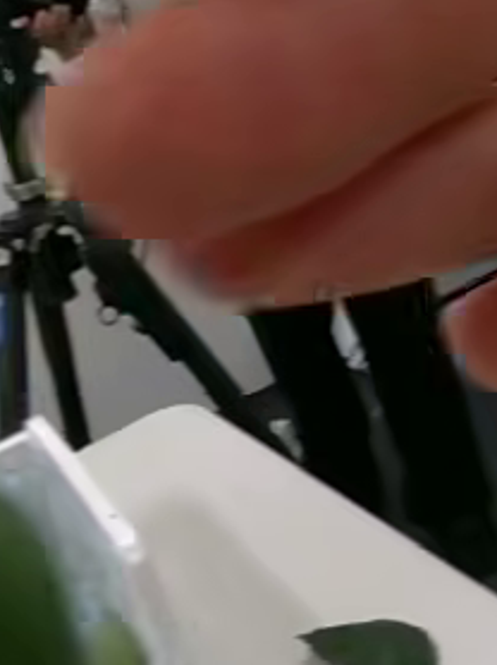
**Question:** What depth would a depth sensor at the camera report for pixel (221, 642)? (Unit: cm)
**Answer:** About 66.4 centimetres.

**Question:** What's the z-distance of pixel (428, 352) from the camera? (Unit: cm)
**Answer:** About 167.7 centimetres.

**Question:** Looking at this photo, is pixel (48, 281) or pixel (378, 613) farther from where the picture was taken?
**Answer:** Pixel (48, 281).

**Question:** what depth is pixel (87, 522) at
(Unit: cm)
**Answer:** About 65.7 centimetres.

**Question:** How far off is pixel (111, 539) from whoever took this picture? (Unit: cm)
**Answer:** About 60.0 centimetres.

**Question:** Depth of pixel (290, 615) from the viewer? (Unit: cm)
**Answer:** About 66.6 centimetres.

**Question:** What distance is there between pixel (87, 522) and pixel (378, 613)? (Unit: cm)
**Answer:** About 20.4 centimetres.

